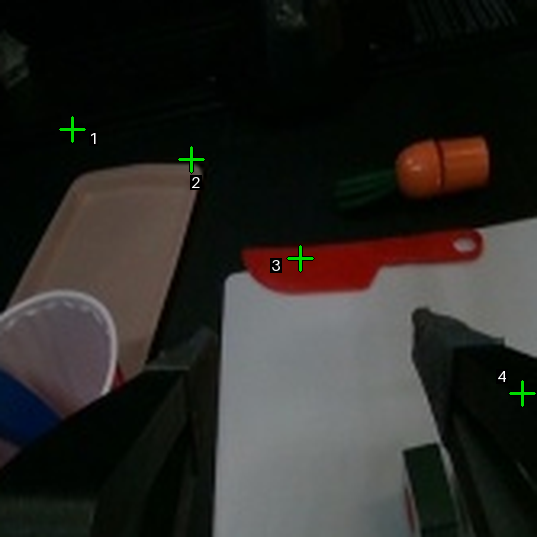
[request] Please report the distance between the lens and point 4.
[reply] 3.6in
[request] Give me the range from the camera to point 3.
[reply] 15.5in
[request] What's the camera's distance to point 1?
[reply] 22.7in
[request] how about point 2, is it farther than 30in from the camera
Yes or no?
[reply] No
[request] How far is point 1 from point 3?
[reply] 13.0in
